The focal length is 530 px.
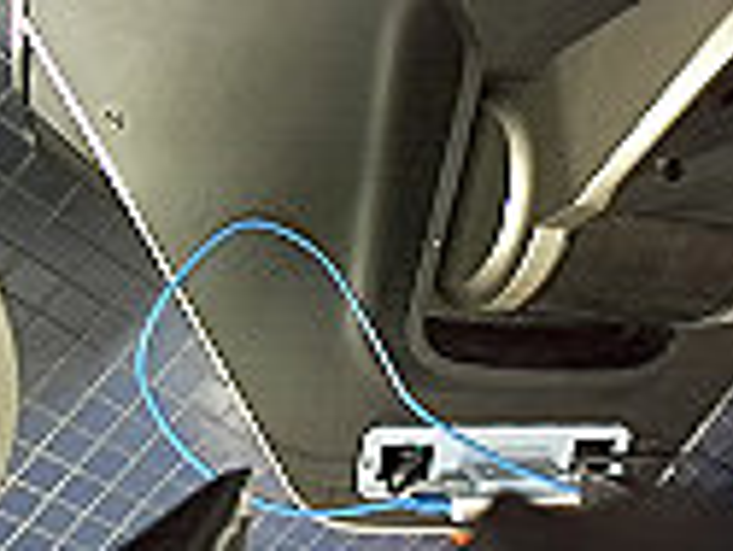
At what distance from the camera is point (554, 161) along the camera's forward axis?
0.250m

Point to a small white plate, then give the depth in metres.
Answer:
(466, 471), 0.378 metres

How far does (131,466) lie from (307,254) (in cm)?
52.2

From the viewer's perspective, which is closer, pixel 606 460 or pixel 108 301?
pixel 606 460

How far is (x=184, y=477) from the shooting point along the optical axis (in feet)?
2.302

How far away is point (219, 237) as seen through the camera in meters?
0.295

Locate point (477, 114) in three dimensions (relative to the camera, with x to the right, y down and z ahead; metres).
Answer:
(0.059, -0.087, 0.291)

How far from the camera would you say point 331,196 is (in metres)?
0.312

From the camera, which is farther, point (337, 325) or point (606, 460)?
point (606, 460)

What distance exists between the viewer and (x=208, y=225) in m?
0.294

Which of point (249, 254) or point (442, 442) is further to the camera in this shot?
point (442, 442)

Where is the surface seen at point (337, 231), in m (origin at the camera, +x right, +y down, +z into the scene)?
(-0.018, -0.026, 0.318)

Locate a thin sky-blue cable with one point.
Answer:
(143, 348)

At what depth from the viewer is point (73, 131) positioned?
0.903 feet

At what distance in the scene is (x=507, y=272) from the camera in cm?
26.9

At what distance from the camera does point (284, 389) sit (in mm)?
332

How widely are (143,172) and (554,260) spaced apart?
218 millimetres

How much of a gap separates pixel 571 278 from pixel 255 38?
0.691ft

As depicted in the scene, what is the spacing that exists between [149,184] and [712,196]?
0.887 feet
